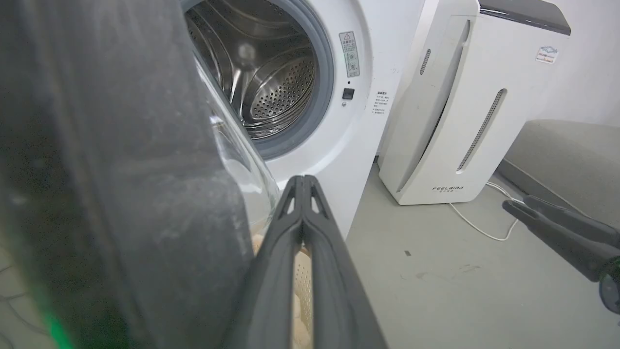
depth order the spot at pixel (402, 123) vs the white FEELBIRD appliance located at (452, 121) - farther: the spot at pixel (402, 123)
